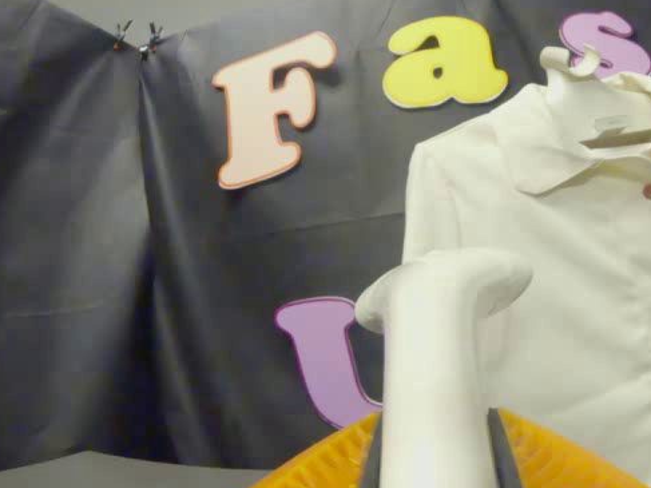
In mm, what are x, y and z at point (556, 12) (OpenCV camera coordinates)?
(467, -589, 731)

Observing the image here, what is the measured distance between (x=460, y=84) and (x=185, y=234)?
59.0 centimetres

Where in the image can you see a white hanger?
(588, 98)

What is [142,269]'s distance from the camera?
2.333 ft

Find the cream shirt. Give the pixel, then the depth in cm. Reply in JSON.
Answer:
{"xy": [648, 306], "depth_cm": 27.1}

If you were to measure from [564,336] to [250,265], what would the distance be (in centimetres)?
55.3

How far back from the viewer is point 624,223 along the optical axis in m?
0.295

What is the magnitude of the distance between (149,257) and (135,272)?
0.045 metres

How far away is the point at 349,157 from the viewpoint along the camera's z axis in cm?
73.7

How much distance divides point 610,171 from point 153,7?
2.499 m

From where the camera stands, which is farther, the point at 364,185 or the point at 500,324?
the point at 364,185

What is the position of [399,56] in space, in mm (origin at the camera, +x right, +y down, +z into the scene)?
(124, -416, 772)

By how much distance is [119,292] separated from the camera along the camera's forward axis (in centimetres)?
66.8

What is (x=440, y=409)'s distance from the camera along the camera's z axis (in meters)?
0.112

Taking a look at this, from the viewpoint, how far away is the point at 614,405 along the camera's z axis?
256 mm

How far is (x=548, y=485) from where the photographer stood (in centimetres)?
8.0

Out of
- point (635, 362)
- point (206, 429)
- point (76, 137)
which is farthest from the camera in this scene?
point (76, 137)

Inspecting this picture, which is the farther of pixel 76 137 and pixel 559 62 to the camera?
pixel 76 137

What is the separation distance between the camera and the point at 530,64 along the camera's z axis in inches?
27.98
